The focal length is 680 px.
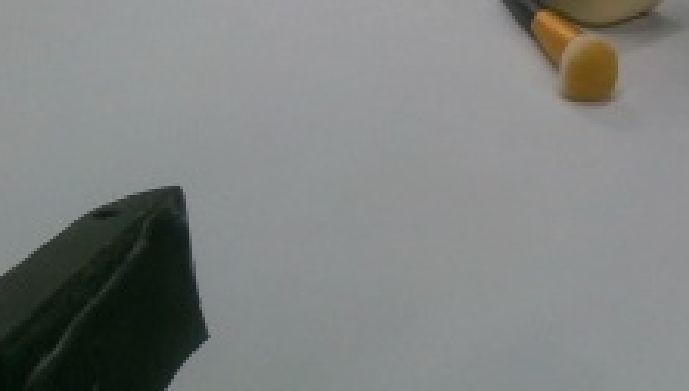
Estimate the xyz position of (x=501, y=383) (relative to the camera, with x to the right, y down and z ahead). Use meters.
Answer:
(0.044, 0.053, 0.187)

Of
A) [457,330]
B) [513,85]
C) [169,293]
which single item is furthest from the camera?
[513,85]

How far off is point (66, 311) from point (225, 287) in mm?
145

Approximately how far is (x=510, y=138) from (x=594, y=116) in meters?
0.051

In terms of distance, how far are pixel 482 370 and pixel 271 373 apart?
0.192ft

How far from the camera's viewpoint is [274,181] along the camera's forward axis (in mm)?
262

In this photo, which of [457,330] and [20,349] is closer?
[20,349]

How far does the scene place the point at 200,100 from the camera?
12.20 inches

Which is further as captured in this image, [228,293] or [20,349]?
[228,293]

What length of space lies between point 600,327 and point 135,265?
161 millimetres

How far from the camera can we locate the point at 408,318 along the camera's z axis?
0.206m

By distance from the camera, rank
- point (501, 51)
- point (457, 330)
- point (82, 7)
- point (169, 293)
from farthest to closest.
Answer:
point (82, 7)
point (501, 51)
point (457, 330)
point (169, 293)

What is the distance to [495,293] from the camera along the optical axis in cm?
21.5

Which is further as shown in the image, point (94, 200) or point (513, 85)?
point (513, 85)

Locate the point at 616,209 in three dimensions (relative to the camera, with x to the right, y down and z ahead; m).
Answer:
(0.105, 0.006, 0.250)

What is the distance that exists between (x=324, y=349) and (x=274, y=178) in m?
0.086

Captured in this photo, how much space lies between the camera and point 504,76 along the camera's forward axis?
34.0 cm

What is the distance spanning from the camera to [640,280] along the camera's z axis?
0.717ft

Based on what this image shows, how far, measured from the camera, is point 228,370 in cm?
19.2

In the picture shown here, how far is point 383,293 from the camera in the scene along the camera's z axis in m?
0.215

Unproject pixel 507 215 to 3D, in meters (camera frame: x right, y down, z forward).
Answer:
(0.061, 0.008, 0.247)

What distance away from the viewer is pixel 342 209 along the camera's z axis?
0.815 ft

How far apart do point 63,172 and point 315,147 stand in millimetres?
93
